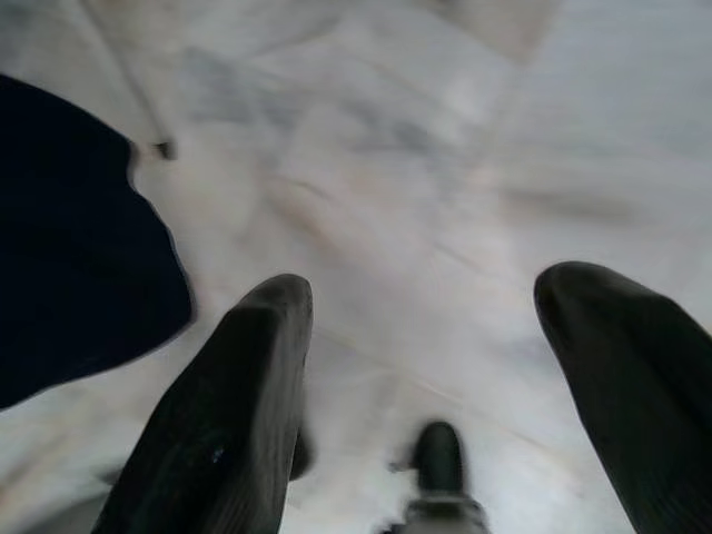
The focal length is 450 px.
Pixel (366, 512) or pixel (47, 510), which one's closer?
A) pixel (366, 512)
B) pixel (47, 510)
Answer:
A
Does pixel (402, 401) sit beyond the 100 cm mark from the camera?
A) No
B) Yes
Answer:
A
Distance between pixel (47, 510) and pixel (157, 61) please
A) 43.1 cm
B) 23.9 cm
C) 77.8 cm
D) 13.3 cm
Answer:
C
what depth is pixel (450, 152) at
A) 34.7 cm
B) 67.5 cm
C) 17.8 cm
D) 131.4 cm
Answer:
B
